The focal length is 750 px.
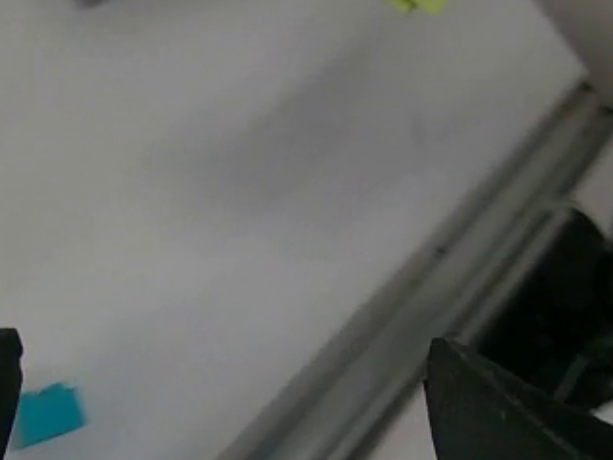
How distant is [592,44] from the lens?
764mm

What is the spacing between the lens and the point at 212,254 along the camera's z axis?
45.0cm

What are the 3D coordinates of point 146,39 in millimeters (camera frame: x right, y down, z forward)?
(-103, -122, 480)

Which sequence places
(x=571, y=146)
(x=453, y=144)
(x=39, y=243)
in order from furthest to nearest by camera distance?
(x=571, y=146) > (x=453, y=144) > (x=39, y=243)

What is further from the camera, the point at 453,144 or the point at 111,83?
the point at 453,144

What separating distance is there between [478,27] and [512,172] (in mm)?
130

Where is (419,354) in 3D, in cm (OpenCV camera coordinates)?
(7.7, 8.6, 52.0)

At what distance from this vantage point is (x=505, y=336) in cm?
54.4

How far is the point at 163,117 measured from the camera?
1.530ft

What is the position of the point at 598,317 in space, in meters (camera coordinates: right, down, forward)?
(0.199, 0.061, 0.527)

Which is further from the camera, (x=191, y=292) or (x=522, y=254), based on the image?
(x=522, y=254)

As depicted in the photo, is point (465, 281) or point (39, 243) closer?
point (39, 243)

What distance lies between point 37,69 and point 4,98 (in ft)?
0.093

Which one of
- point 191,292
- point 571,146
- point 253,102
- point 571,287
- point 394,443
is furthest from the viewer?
point 571,146

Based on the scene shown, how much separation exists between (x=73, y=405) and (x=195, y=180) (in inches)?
6.59

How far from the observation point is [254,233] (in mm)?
471

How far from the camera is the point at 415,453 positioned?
469 mm

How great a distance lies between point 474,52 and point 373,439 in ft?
1.144

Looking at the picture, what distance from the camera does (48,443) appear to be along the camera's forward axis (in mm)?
363

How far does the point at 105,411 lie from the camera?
0.384 m

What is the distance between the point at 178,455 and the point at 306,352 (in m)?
0.106

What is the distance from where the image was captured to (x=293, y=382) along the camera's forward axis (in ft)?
1.476

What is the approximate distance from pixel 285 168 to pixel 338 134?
0.058m
